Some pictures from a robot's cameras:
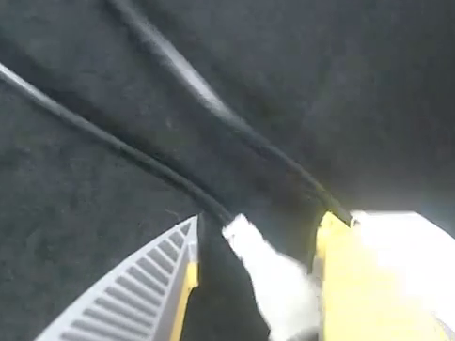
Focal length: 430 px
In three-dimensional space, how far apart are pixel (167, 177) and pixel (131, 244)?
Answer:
roughly 0.9 inches
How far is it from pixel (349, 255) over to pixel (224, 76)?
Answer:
roughly 2.3 inches
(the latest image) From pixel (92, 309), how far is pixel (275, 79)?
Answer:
roughly 3.0 inches
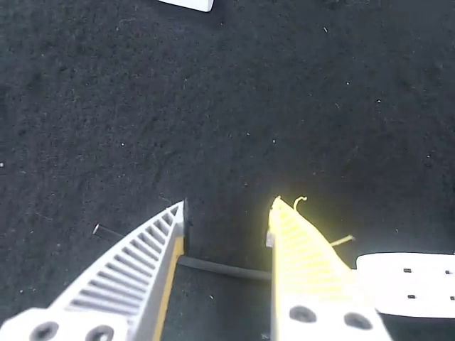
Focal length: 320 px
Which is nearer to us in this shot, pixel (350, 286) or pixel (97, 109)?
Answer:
pixel (350, 286)
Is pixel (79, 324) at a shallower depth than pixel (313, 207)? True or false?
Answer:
true
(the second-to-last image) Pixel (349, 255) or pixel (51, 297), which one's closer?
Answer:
pixel (349, 255)
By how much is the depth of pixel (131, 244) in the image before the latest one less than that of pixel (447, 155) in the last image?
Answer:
2.9 inches
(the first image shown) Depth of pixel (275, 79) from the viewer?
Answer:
roughly 4.8 inches
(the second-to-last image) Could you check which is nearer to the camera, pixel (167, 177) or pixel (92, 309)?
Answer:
pixel (92, 309)
